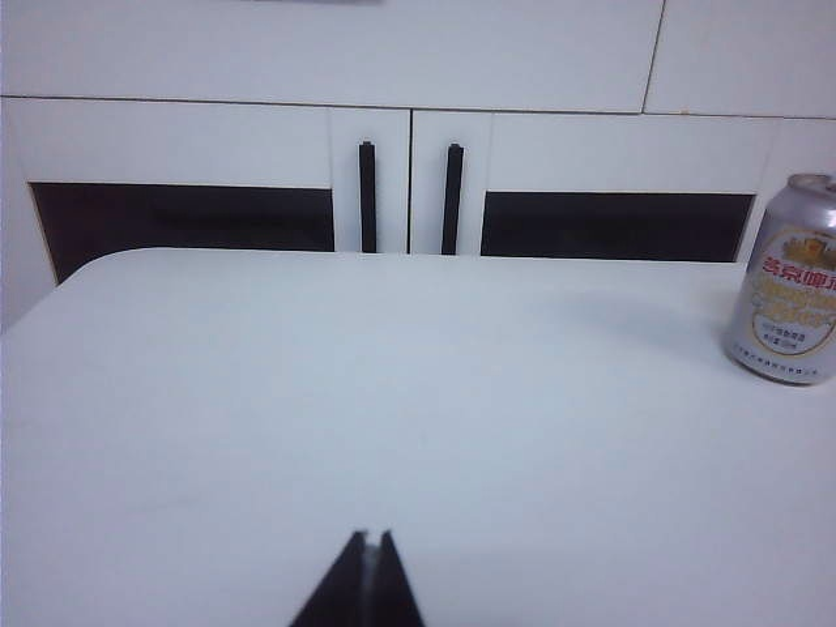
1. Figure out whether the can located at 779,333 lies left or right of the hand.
Right.
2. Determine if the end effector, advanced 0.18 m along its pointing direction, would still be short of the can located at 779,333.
Yes.
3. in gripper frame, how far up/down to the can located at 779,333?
Down: 0.101 m.
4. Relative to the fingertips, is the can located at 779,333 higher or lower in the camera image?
Higher.
